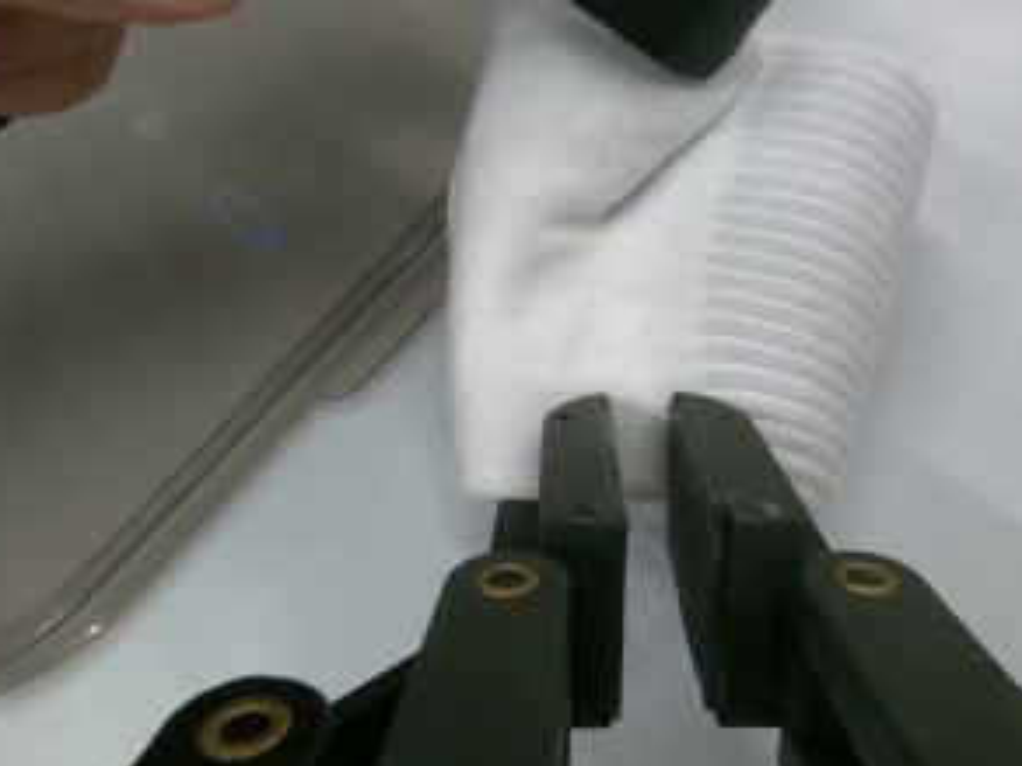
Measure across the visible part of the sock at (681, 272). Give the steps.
Physical size: about 6.0 cm
Endpoints: (453, 240), (890, 303)
Apparent size = sqrt((890 - 453)^2 + (303 - 240)^2) = 442 px
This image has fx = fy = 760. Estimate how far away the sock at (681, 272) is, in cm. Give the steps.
Distance = focal length * physical size / apparent size = 760 * 6.0 / 442 = 10.3 cm
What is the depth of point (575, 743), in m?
0.12
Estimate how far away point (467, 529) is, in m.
0.14
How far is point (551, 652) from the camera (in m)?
0.06
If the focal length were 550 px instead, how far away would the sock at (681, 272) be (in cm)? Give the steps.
Distance = focal length * physical size / apparent size = 550 * 6.0 / 442 = 7.5 cm
